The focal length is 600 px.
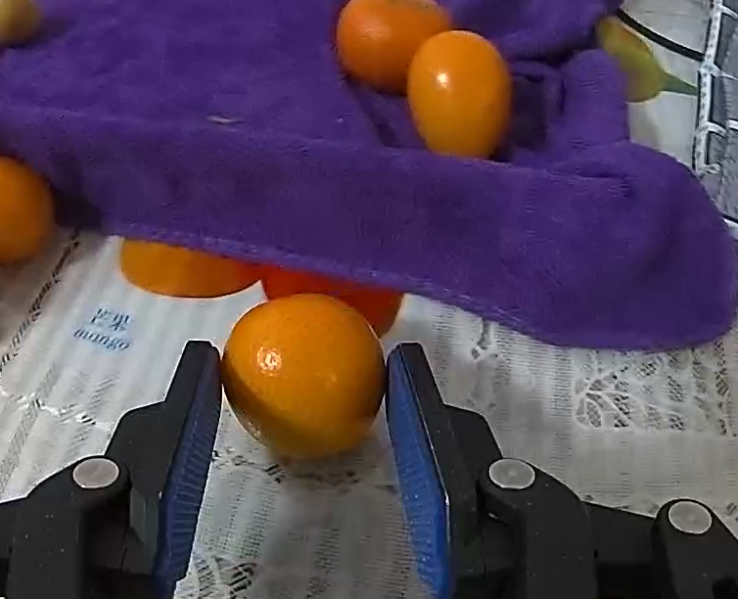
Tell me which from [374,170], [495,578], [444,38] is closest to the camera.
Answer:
[495,578]

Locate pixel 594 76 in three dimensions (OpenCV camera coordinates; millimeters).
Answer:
(71, -66, 168)

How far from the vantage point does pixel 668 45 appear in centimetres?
24.2

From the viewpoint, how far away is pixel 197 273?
0.537 ft

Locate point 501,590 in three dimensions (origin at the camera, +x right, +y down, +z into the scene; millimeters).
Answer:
(18, 39, 73)

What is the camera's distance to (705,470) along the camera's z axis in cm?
12.9

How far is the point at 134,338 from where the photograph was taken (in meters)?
0.150

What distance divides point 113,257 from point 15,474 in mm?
70

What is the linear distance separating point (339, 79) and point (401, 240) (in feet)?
0.277

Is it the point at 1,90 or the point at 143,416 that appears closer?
the point at 143,416

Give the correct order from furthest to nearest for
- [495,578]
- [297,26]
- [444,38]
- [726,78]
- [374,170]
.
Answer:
[297,26], [726,78], [444,38], [374,170], [495,578]

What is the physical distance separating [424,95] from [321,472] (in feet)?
0.359

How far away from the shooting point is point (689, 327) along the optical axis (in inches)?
5.68

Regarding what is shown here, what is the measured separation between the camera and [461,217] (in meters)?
0.140

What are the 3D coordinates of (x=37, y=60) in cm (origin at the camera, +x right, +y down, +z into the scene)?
(-14.2, -10.0, 21.6)

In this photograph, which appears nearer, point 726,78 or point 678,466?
point 678,466

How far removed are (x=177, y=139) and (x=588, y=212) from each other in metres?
0.101

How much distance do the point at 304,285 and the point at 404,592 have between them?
0.273 ft

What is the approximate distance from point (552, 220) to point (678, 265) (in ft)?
0.124

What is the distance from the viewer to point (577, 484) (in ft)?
0.425

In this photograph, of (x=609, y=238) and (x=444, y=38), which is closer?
(x=609, y=238)

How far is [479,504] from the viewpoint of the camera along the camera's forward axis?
8.2cm

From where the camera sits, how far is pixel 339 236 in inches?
6.02
